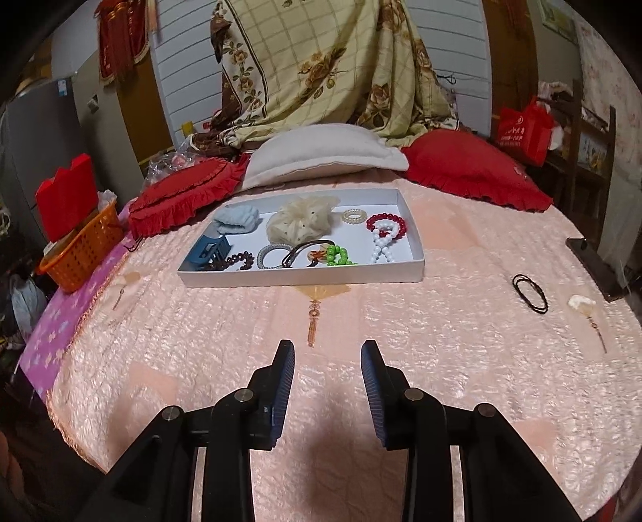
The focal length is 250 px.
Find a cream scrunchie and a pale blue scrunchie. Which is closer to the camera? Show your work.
Cream scrunchie: pixel (299, 221), depth: about 35.6 cm
Pale blue scrunchie: pixel (235, 222), depth: about 39.8 cm
Depths: 35.6 < 39.8
Closer: cream scrunchie
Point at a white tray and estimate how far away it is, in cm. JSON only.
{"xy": [305, 276], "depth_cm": 29.5}
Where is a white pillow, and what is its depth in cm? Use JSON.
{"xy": [325, 157], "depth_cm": 48.2}
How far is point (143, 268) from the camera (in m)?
0.402
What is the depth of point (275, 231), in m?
0.357
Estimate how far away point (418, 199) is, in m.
0.413
